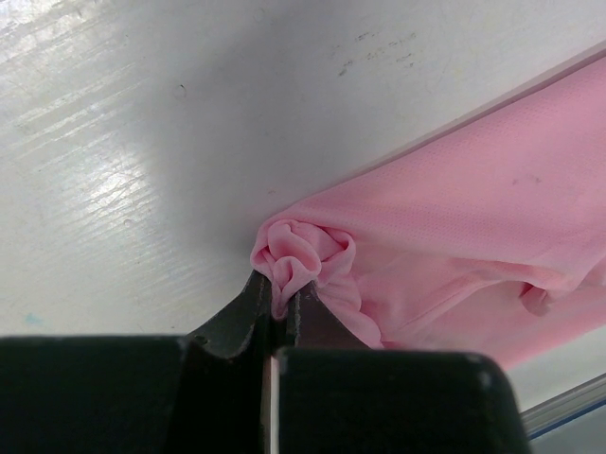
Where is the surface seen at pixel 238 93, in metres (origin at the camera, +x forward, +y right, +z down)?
(0.111, -0.019, -0.041)

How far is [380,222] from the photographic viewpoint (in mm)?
151

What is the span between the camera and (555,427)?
42.3 centimetres

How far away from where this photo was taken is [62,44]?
0.09m

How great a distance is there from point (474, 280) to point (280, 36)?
0.15 meters

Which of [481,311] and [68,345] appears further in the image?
[481,311]

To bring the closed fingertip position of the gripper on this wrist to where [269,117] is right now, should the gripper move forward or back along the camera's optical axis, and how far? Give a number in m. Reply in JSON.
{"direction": "back", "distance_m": 0.031}

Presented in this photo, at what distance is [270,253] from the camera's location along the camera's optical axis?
14.0 centimetres

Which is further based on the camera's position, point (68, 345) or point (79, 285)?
point (79, 285)

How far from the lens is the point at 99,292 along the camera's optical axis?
141mm

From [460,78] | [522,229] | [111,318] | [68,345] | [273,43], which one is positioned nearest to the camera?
[68,345]

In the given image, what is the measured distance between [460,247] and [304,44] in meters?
0.11

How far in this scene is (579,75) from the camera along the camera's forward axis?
140 mm

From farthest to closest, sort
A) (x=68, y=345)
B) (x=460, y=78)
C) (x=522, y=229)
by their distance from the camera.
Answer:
1. (x=522, y=229)
2. (x=460, y=78)
3. (x=68, y=345)

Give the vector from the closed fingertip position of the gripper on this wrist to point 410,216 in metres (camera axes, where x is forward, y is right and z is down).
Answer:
(0.005, 0.051, -0.023)

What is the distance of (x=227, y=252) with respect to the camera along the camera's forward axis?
5.74 inches

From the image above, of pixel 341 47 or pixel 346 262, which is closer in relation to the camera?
pixel 341 47

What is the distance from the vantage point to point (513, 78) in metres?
0.14

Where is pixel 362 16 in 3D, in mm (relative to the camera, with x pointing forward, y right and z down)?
(108, 18, -63)

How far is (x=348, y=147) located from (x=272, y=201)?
0.112ft

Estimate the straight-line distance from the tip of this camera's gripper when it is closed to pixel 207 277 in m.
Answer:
0.03

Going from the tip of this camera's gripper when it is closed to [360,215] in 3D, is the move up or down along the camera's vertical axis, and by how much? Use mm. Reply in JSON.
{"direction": "up", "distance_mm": 23}

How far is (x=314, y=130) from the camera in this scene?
0.12m

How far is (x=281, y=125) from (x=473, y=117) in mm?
75

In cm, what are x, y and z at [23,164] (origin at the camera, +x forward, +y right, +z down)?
(10.6, -8.1, -1.9)

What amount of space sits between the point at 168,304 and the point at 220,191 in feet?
0.19

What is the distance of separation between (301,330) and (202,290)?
83 millimetres
